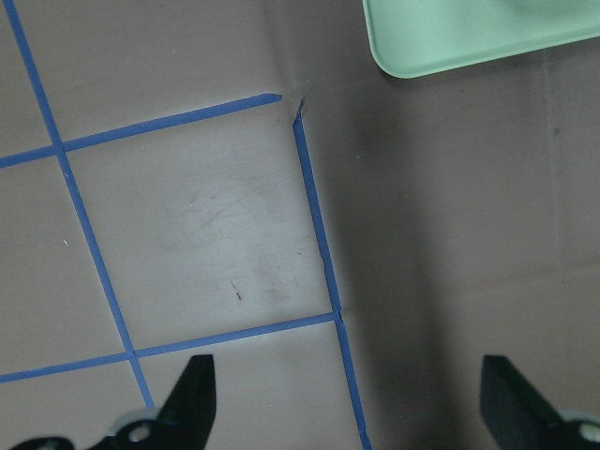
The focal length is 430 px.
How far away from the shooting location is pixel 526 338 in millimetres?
482

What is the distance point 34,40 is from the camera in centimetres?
41.7

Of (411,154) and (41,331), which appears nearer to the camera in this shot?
(411,154)

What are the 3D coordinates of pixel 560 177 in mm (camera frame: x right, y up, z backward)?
(260, 49, -438)

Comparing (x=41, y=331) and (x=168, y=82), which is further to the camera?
(x=41, y=331)

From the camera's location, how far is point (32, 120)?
17.13 inches

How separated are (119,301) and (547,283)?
46.5 cm

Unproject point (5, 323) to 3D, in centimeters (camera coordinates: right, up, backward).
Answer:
(-33.7, -11.0, -49.0)

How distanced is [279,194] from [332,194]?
0.177 feet

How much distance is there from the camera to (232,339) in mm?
489

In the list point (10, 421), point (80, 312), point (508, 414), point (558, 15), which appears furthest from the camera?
point (10, 421)

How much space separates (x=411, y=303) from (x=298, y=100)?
0.245 metres

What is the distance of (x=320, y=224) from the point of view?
0.455 metres

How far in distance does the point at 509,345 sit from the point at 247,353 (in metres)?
0.294

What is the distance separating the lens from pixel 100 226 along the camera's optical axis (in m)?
0.460

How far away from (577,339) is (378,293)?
22.8cm

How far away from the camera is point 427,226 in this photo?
1.487ft

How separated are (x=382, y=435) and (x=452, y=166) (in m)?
0.324

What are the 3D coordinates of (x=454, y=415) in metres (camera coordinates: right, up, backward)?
(0.177, -0.221, -0.508)

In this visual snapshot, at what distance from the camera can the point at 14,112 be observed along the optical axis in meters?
0.433

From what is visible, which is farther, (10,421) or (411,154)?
(10,421)

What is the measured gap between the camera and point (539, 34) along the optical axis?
1.325 feet

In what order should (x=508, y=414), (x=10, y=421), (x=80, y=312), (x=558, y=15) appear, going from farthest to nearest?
(x=10, y=421)
(x=80, y=312)
(x=558, y=15)
(x=508, y=414)
